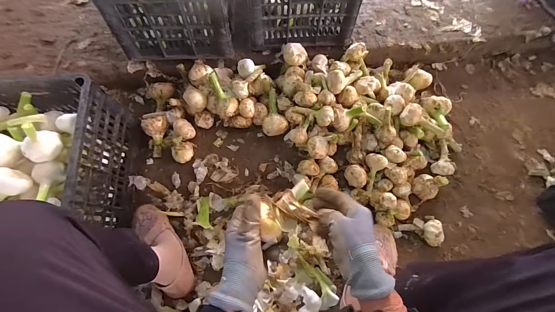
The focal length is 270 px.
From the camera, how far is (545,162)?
29.85 inches

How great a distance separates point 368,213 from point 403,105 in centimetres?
45.3

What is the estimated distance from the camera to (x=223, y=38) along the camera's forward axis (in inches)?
27.44

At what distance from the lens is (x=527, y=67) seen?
0.89m

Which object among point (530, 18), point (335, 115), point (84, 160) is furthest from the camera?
point (530, 18)

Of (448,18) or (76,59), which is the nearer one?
(76,59)

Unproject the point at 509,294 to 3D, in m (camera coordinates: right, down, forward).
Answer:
(0.281, 0.168, 0.322)

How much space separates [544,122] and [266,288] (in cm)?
92.8

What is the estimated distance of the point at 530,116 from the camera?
794mm

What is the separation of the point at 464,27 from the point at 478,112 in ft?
0.88

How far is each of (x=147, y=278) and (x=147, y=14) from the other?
584 millimetres

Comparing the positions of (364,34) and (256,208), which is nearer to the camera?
(256,208)

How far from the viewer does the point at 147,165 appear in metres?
0.72

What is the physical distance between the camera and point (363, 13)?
2.786 feet

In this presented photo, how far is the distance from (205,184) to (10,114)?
1.553ft

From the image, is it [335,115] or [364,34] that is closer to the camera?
[335,115]

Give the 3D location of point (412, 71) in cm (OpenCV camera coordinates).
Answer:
(39.8, -24.8, 78.2)

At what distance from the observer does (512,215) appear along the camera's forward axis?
27.31 inches

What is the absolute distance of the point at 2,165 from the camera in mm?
495

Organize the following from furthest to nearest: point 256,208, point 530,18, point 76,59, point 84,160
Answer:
point 530,18
point 76,59
point 84,160
point 256,208

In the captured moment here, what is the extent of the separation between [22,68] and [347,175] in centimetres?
89.1

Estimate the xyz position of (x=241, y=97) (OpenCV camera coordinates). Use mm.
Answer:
(-92, -150, 681)

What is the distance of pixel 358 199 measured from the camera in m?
0.67
